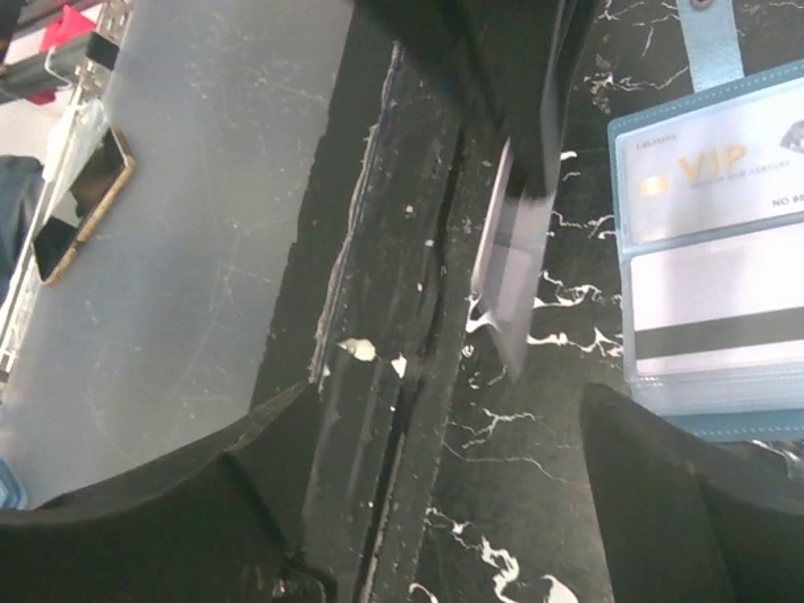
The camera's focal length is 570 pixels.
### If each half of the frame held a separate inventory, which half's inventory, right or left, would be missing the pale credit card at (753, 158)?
left

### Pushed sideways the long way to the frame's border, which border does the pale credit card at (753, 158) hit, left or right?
left

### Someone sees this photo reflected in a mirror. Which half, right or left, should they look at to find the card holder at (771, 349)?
left

